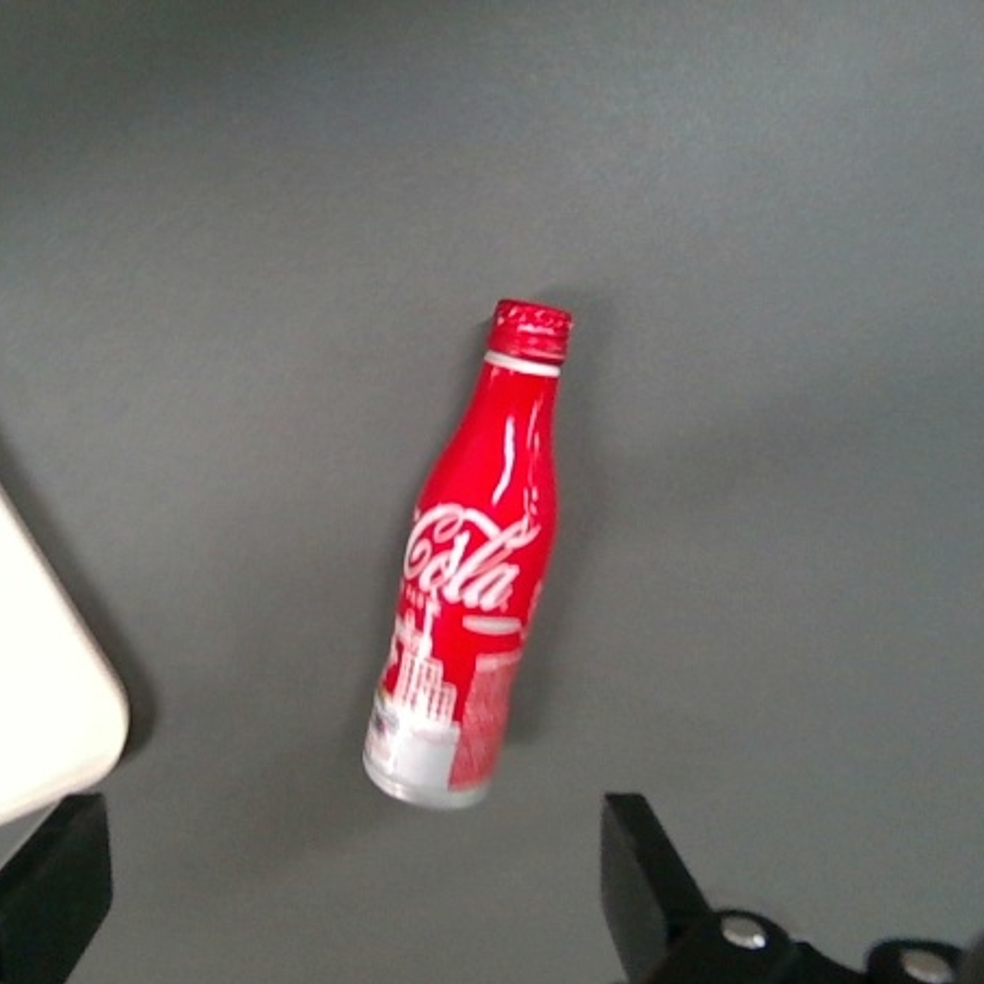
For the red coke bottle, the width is forty-nine millimetres.
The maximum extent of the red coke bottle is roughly one hundred eighty-four millimetres.
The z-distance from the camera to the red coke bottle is two hundred eighty-three millimetres.
